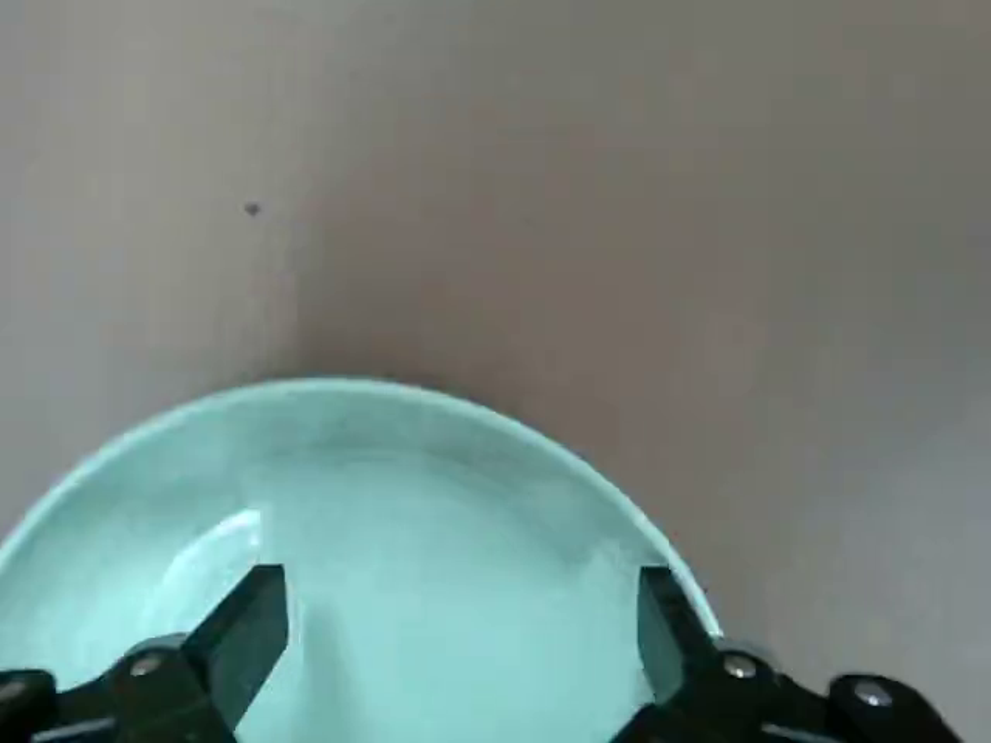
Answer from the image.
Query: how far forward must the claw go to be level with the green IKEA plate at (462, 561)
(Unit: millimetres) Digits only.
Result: 11
